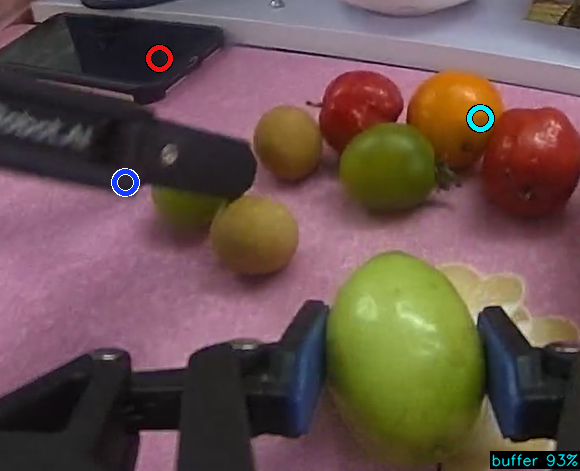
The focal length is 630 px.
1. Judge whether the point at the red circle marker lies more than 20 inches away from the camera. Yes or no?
No.
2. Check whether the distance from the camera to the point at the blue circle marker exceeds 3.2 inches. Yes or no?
Yes.
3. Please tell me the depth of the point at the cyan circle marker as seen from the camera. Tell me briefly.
The depth is 8.5 inches.
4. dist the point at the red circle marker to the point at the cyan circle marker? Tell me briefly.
It comes to 7.2 inches.
